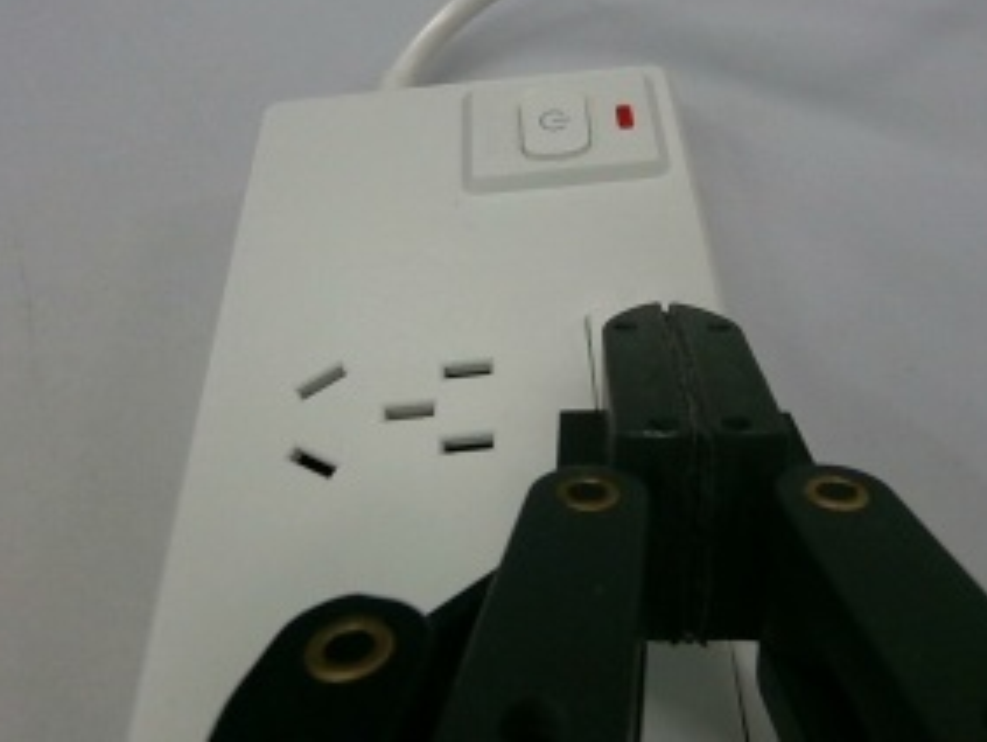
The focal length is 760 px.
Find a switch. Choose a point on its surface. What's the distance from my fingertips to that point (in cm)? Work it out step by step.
Where the fingertips would meet: at (657, 366), depth ≈ 11.2 cm
Switch: at (554, 106), depth ≈ 14.8 cm
Ahead = object depth − fingertip depth = 14.8 − 11.2 = 3.6 cm
Right of the fingertips ≈ -1.7 cm
Down from the fingertips ≈ -4.8 cm
Straight-line distance = √(ahead² + right² + down²) = √(3.6² + (-1.7)² + (-4.8)²) = 6.2 cm
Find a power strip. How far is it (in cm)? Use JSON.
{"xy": [470, 215], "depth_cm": 13.7}
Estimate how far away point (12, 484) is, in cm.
13.8
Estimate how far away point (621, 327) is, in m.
0.103
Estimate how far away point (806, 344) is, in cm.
14.7
